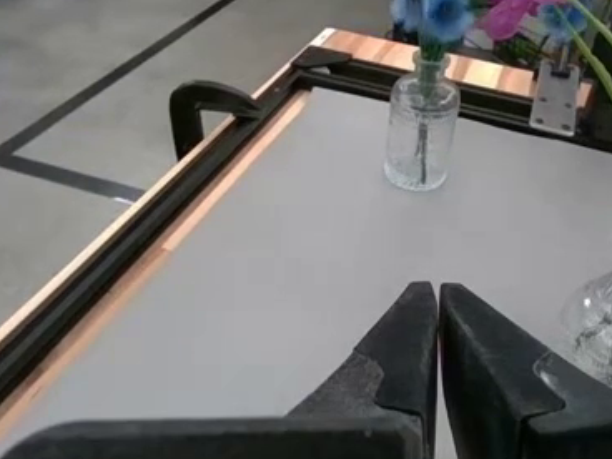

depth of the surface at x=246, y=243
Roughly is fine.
Roughly 0.5 m.
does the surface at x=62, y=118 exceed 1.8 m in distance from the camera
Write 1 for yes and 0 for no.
1
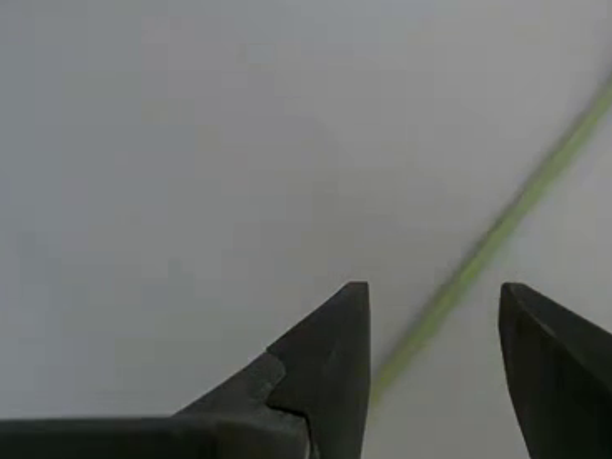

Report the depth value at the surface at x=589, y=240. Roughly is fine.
Roughly 0.2 m.
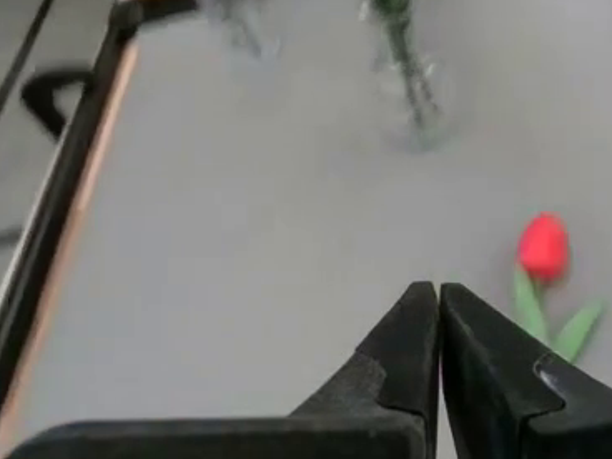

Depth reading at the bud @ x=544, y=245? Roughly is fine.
Roughly 0.4 m.
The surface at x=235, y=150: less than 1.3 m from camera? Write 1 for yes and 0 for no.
1
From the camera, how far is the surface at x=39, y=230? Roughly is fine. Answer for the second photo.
Roughly 0.2 m.
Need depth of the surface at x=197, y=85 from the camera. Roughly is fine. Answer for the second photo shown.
Roughly 0.2 m.
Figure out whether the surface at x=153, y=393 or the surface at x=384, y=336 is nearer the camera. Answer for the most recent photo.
The surface at x=384, y=336.
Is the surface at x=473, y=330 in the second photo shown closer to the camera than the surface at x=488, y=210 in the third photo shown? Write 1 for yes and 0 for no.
1
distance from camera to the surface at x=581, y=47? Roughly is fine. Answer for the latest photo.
Roughly 0.5 m.
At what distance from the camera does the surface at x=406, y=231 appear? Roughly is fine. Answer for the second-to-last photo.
Roughly 0.2 m.
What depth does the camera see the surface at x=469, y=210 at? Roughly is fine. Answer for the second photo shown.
Roughly 0.2 m.
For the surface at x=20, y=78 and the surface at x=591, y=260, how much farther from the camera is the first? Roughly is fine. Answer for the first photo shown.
Roughly 2.1 m.
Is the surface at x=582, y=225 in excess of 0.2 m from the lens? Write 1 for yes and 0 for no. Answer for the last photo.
1
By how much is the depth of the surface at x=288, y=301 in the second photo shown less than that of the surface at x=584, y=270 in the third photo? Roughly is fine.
0.2 m.
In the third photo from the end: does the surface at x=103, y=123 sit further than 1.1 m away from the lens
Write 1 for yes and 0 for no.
1
